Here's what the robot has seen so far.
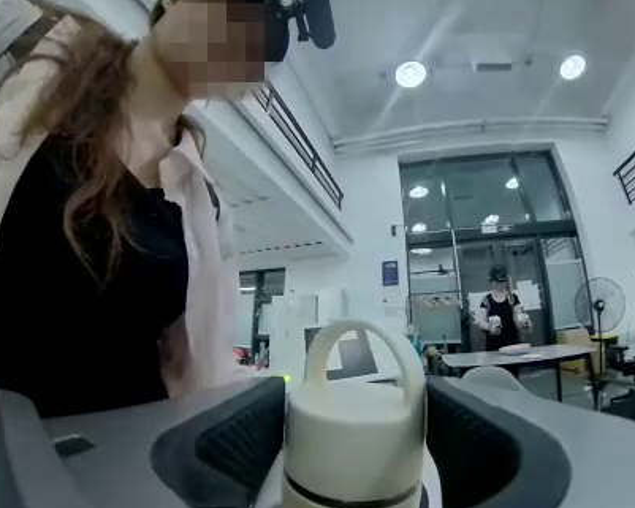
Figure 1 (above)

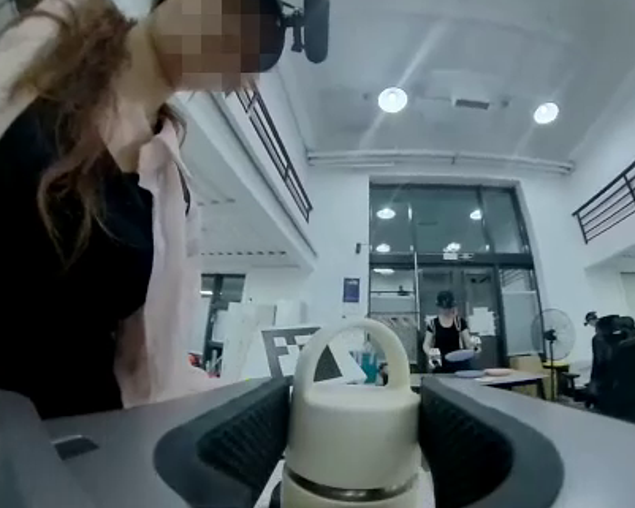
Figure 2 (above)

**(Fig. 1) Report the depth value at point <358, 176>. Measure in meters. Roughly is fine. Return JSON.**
{"result_m": 5.1}

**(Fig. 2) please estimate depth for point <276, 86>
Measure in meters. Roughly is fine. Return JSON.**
{"result_m": 3.8}

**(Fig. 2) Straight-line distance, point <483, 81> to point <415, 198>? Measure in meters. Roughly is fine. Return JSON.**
{"result_m": 2.8}

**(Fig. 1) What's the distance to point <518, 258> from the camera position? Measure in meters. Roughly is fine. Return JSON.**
{"result_m": 3.5}

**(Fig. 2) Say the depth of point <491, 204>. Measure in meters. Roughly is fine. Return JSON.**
{"result_m": 4.5}

